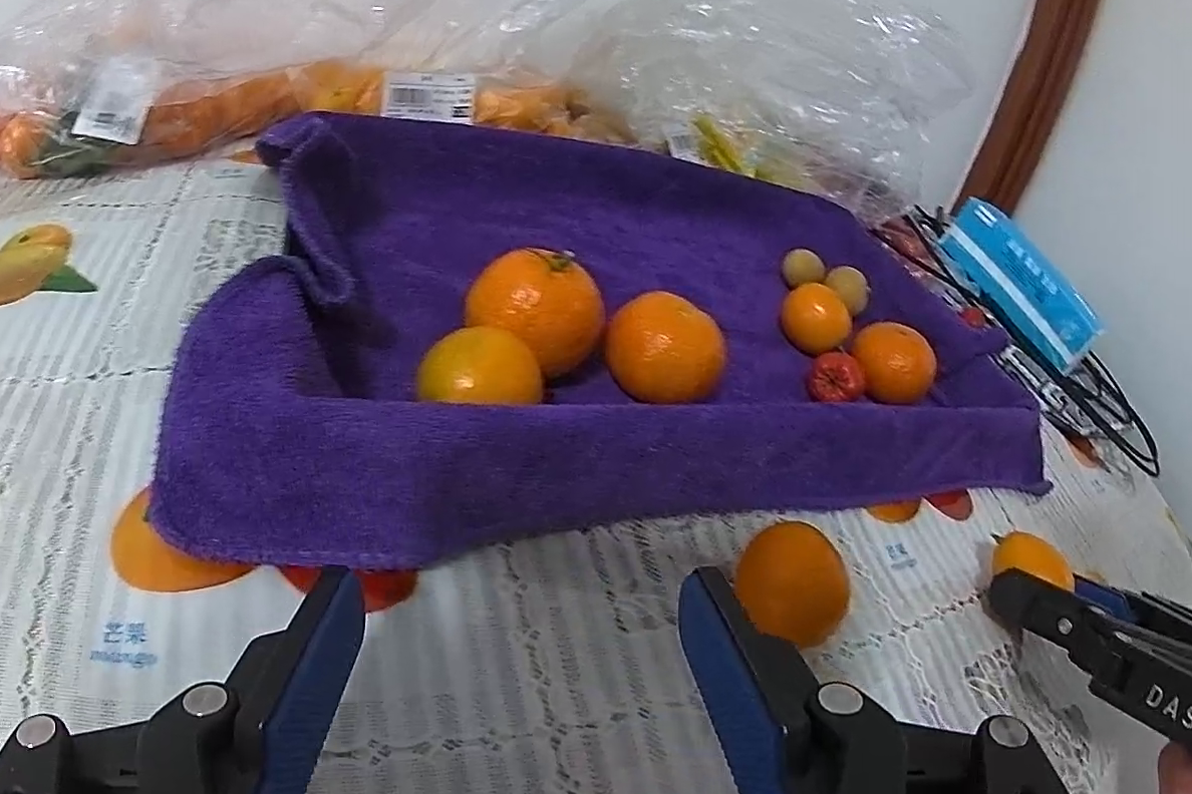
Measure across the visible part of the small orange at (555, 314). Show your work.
True size ≈ 4.2 cm
Edge pixels: (486, 268), (597, 342)
Apparent size = sqrt((597 - 486)^2 + (342 - 268)^2) = 133 px
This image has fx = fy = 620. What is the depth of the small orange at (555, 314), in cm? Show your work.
Distance = focal length * true size / apparent size = 620 * 4.2 / 133 = 19.6 cm
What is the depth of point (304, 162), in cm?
20.2
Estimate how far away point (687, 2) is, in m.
0.28
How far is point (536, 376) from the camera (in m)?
0.17
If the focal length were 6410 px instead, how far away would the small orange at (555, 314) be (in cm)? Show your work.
Distance = focal length * true size / apparent size = 6410 * 4.2 / 133 = 202.4 cm
